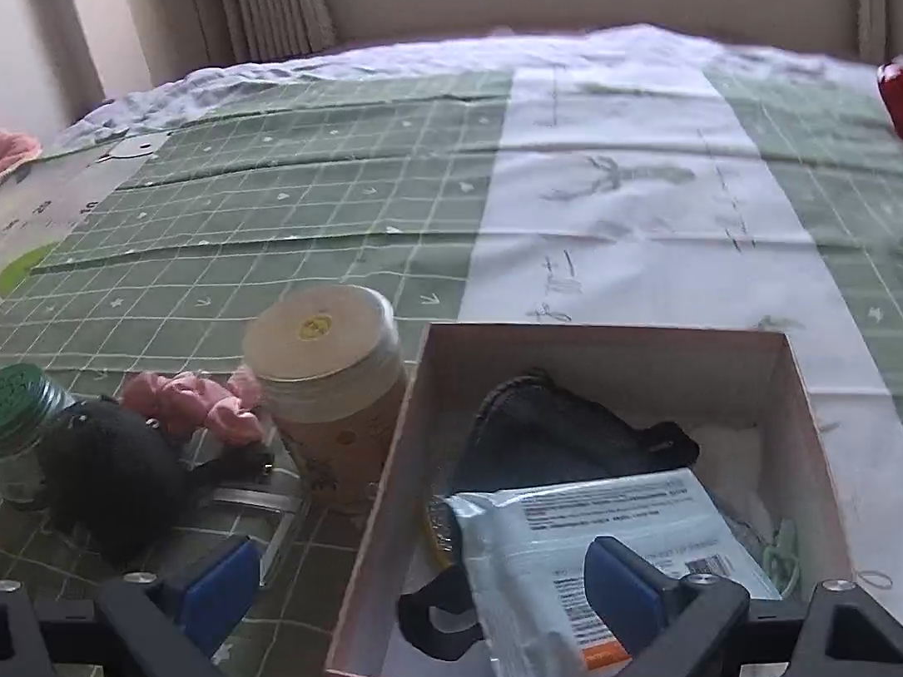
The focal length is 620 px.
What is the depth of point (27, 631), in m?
0.064
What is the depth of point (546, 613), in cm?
19.4
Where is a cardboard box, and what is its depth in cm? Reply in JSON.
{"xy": [733, 382], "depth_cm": 30.4}
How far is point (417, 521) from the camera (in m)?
0.295
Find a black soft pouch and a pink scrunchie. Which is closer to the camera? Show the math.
Black soft pouch: at (534, 434), depth ≈ 28.8 cm
Pink scrunchie: at (187, 401), depth ≈ 34.2 cm
Depths: 28.8 < 34.2
Closer: black soft pouch
